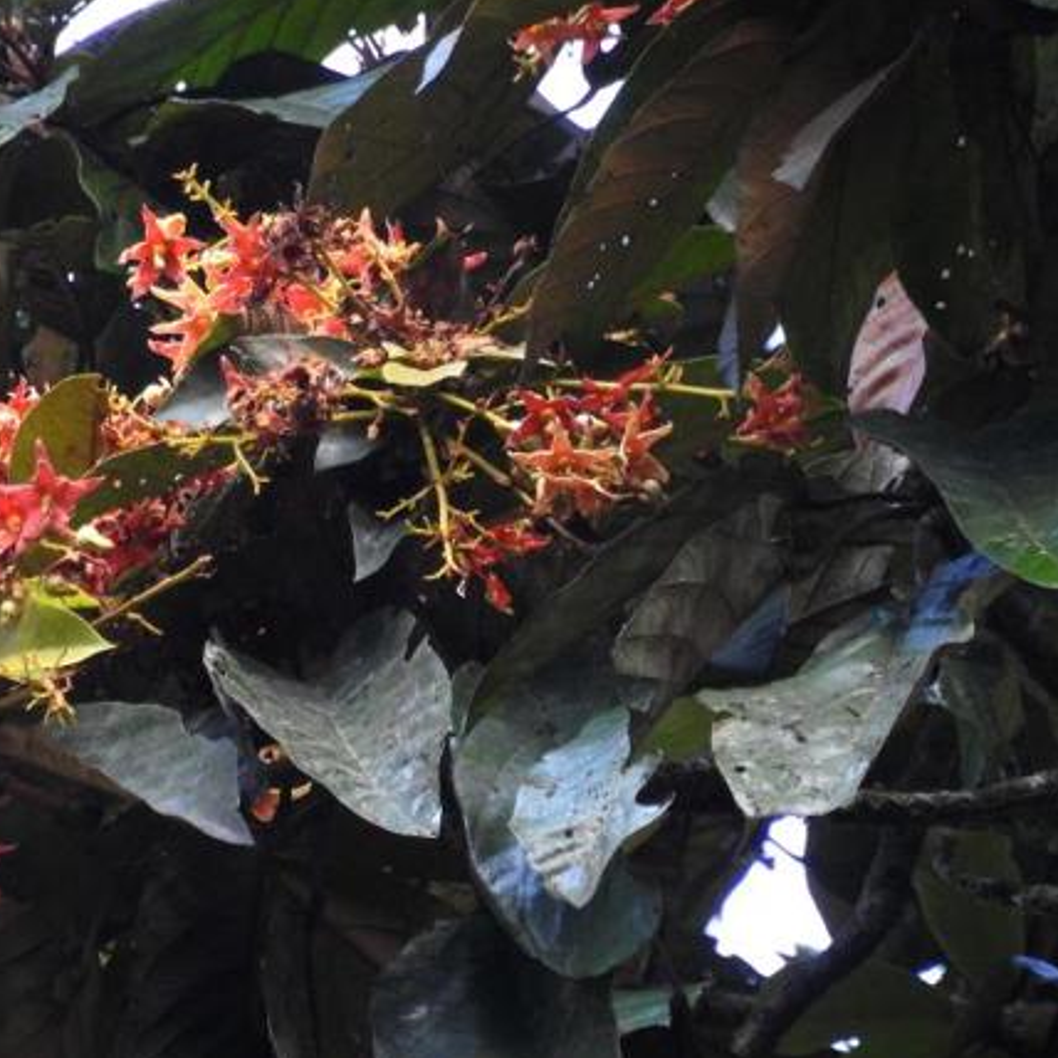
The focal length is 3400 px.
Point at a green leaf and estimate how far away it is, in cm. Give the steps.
Location: (651, 184)
Edges: (535, 347), (767, 23)
Size in pixels = √((767 - 535)² + (347 - 23)²) = 398 px
True size ≈ 13.6 cm
Distance from the camera = focal length · true size / size in pixels = 3400 · 13.6 / 398 = 116.2 cm
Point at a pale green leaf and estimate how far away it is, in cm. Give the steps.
Location: (357, 720)
Edges: (211, 641), (436, 770)
Size in pixels = √((436 - 211)² + (770 - 641)²) = 259 px
True size ≈ 8.6 cm
Distance from the camera = focal length · true size / size in pixels = 3400 · 8.6 / 259 = 112.9 cm
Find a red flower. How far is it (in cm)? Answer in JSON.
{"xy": [18, 507], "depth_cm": 112.6}
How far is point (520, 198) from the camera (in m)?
1.445
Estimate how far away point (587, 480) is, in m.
1.153
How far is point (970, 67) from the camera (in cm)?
118.9
